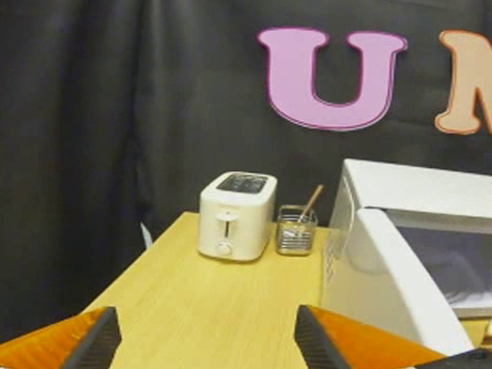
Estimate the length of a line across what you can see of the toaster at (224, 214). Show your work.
True size ~ 12.7 cm
Edges: (199, 212), (271, 219)
Apparent size = sqrt((271 - 199)**2 + (219 - 212)**2) = 72 px
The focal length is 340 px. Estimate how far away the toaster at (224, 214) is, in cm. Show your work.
Distance = focal length * true size / apparent size = 340 * 12.7 / 72 = 60.0 cm
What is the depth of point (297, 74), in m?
0.689
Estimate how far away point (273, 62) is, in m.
0.699
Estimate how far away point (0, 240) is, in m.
0.510
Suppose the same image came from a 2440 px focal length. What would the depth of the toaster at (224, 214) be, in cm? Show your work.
Distance = focal length * true size / apparent size = 2440 * 12.7 / 72 = 430.4 cm
